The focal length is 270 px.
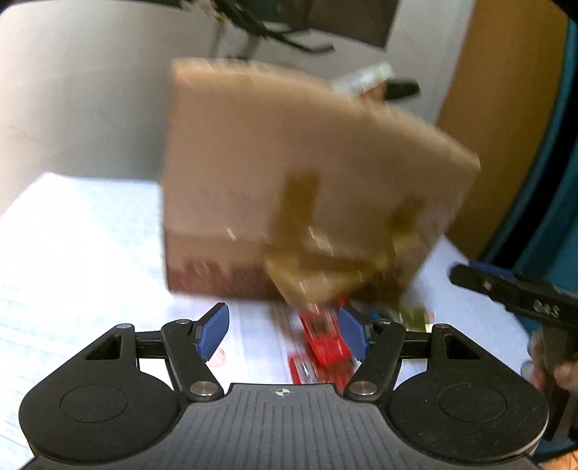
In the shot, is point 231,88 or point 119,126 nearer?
point 231,88

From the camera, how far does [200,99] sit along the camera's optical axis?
0.477 feet

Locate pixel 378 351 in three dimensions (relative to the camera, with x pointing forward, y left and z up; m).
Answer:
(0.078, -0.030, -0.034)

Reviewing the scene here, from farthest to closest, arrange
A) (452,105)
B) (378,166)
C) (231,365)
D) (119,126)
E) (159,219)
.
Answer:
(119,126)
(452,105)
(159,219)
(231,365)
(378,166)

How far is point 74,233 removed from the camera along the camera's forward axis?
0.28 m

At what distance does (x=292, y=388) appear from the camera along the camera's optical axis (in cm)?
6.2

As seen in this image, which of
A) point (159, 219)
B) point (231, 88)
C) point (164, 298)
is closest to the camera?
point (231, 88)

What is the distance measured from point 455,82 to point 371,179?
23.16 inches

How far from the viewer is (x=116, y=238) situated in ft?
0.98

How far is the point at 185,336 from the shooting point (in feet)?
0.28

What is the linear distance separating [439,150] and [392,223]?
7.9cm

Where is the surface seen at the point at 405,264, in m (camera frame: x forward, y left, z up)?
(0.275, -0.132, -0.020)

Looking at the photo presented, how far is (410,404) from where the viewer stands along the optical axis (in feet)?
0.17

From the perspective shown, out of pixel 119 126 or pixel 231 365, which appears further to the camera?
pixel 119 126

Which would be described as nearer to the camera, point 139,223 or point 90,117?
point 139,223

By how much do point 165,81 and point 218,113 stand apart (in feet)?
4.04

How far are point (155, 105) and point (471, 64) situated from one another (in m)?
1.26

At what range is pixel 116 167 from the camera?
40.15 inches

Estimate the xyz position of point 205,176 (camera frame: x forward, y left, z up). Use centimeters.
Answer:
(18.0, 5.5, 4.9)

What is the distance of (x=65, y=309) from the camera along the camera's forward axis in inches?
7.78

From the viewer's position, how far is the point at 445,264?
45.1 centimetres

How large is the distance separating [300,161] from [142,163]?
1266mm

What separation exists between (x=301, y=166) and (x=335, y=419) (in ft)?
0.54
